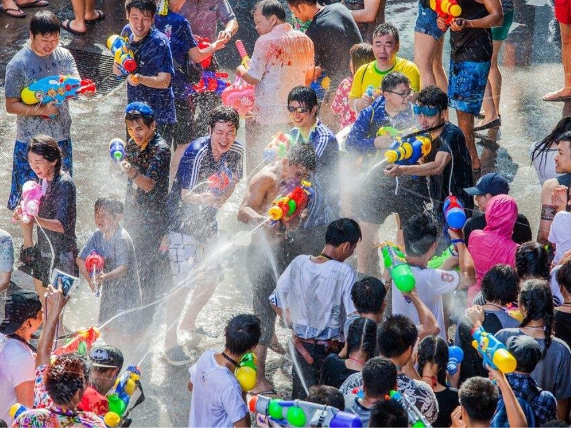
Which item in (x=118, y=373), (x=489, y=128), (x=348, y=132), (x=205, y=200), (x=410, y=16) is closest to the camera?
(x=118, y=373)

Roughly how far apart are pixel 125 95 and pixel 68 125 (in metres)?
5.75

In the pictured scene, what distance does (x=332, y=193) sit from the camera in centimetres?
1468

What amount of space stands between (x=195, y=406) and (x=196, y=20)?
9347 millimetres

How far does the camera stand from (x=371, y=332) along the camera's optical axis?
11.1 meters

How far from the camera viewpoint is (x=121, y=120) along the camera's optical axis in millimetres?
21016

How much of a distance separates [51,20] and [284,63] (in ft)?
7.86

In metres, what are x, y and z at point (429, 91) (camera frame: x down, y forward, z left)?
(-0.97, 14.67, -1.14)

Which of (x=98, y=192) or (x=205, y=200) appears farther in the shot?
(x=98, y=192)

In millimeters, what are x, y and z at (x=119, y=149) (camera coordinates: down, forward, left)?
(-513, 14794, 1327)

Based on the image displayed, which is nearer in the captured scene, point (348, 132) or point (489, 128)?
point (348, 132)

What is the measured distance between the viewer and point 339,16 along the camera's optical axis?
18.7m

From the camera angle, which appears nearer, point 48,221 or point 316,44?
point 48,221

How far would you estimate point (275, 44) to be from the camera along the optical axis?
17.0 m

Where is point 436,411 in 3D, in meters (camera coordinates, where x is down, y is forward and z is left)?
(1.09, 10.23, -0.84)

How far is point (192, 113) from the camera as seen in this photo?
18.7m

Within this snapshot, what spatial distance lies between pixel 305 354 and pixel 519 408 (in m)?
3.26

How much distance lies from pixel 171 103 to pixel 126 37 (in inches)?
29.4

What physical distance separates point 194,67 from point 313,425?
9627 mm

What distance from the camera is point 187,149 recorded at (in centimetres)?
1449

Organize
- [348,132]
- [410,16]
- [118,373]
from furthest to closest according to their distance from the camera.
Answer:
[410,16], [348,132], [118,373]

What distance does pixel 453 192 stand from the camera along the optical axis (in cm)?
1503

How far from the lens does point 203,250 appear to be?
14.6 m
